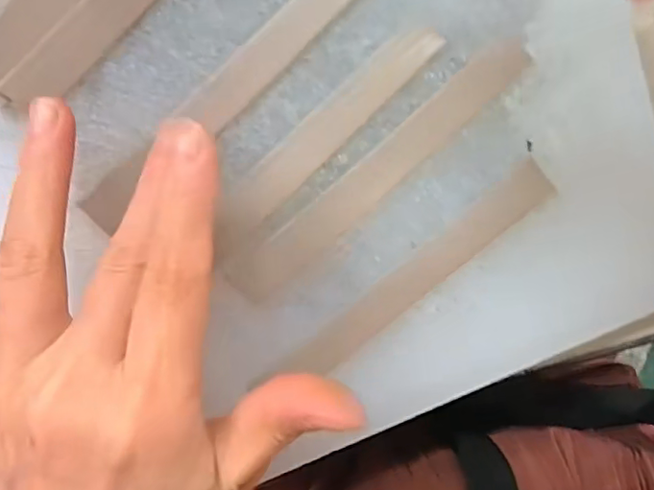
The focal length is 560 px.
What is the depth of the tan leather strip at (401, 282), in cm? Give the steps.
Opposite edges: (297, 372), (543, 176)
Real size: about 11.9 cm
Size in the image = sqrt((543 - 297)^2 + (372 - 176)^2) = 315 px
Depth = focal length * real size / size in the image = 560 * 11.9 / 315 = 21.2 cm
